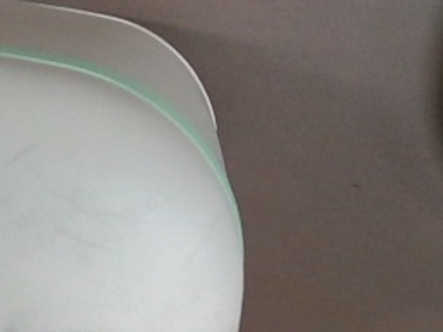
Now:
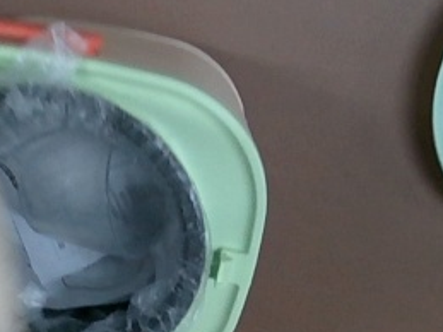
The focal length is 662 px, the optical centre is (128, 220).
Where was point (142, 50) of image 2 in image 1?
[50, 26]
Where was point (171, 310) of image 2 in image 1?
out of view
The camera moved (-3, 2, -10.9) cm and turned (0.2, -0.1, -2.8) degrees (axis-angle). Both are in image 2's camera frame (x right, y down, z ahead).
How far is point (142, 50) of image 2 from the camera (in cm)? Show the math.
In image 1: (50, 26)
Lens distortion: small
With the camera's turn undone = (50, 26) rotated by (-0.2, 0.1, 2.8) degrees = (61, 25)
Disparity in x = 61 - 142 = -81 px
Pixels from centre = 61 - 128 = -67 px
Depth = (focal length × move right - pixels from centre × move ahead) / disparity = (662 × (-3) - (-67) × (-10.9)) / (-81) = (-1986 - 730.3) / (-81) = -2716.3 / (-81) = 33.5 cm
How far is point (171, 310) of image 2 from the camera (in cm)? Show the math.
In image 1: out of view, so can't triangulate
Depth by eye ≈ 29.2 cm
